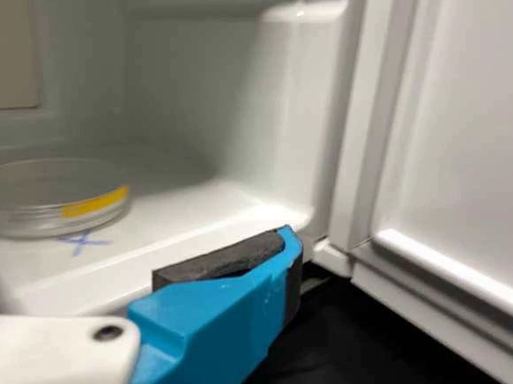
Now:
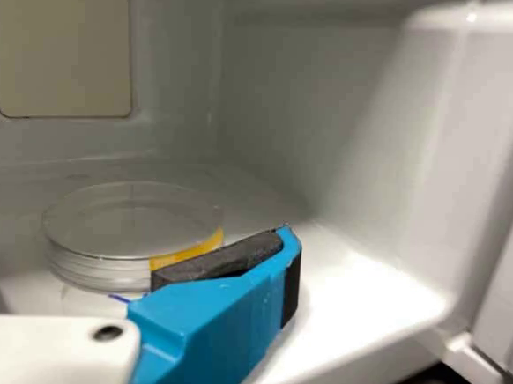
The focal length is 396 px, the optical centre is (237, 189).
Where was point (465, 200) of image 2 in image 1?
[310, 142]
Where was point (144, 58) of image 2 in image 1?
[46, 52]
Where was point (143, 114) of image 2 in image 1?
[50, 104]
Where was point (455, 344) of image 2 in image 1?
[319, 246]
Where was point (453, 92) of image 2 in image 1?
[295, 67]
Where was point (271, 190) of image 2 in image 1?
[178, 161]
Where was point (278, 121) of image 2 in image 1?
[177, 101]
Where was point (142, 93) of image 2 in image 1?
[48, 85]
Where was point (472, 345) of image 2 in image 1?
[330, 244]
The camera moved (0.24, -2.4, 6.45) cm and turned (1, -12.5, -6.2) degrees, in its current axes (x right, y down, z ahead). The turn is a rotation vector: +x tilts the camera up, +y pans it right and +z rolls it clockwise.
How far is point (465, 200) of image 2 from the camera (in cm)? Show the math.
Same point in image 1: (310, 142)
Lens distortion: small
Corrected for the turn = (310, 142) rotated by (-1, 12.5, 6.2) degrees = (409, 160)
Disparity in x = 409 - 465 = -56 px
Pixels from centre = 409 - 237 = 172 px
Depth = (focal length · move right - pixels from centre · move ahead) / disparity = (396 · 0.24 - 172 · 6.45) / (-56) = (95.04 - 1109.4) / (-56) = -1014.36 / (-56) = 18.1 cm
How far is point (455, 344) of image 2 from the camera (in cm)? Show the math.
Same point in image 1: (319, 246)
Lens distortion: small
Corrected for the turn = (319, 246) rotated by (-1, 12.5, 6.2) degrees = (407, 272)
Disparity in y = 272 - 344 = -72 px
Pixels from centre = 272 - 189 = 83 px
Depth = (focal length · move down - pixels from centre · move ahead) / disparity = (396 · (-2.4) - 83 · 6.45) / (-72) = (-950.4 - 535.35) / (-72) = -1485.75 / (-72) = 20.6 cm
